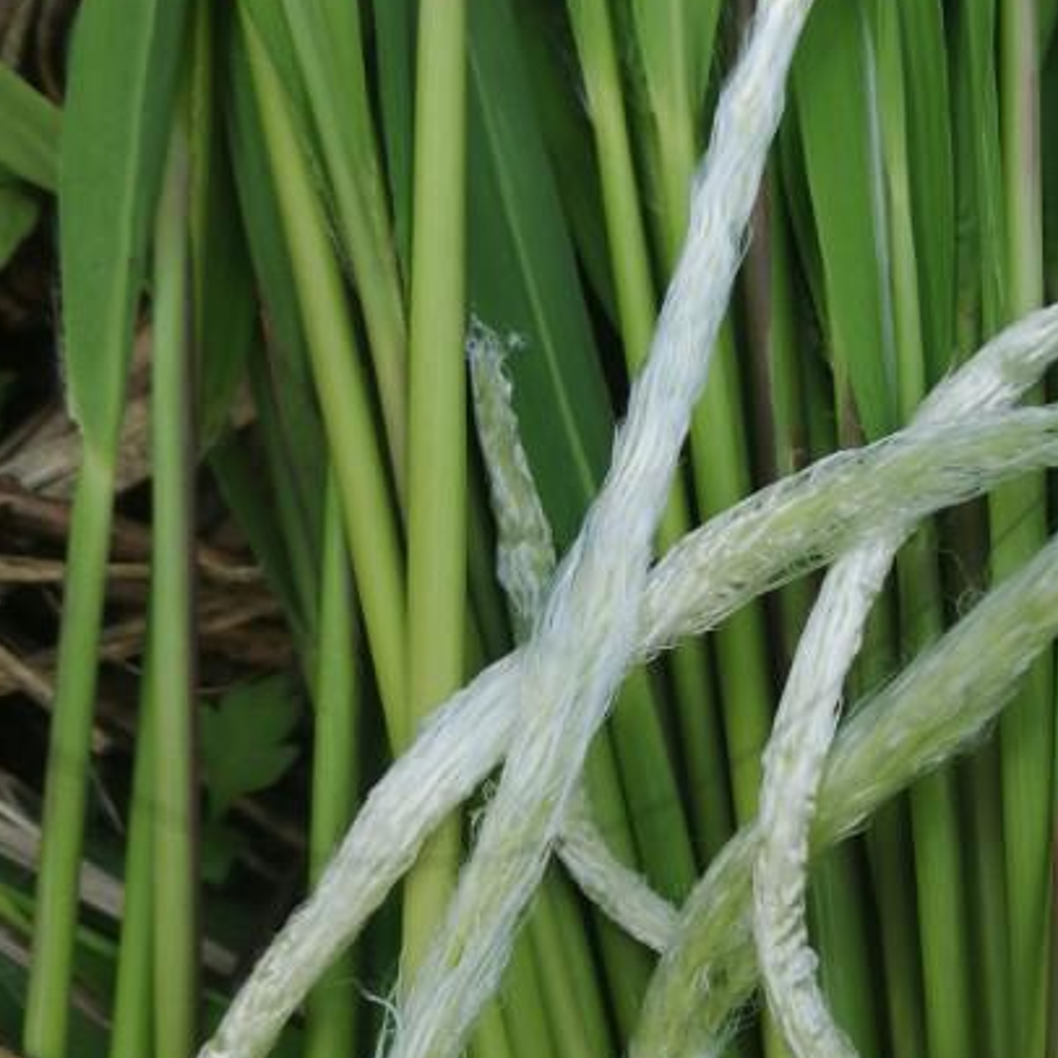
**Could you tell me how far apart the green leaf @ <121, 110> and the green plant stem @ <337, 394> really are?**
about 0.029 m

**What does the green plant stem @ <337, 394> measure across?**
about 0.004 m

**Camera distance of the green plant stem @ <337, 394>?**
about 0.234 m

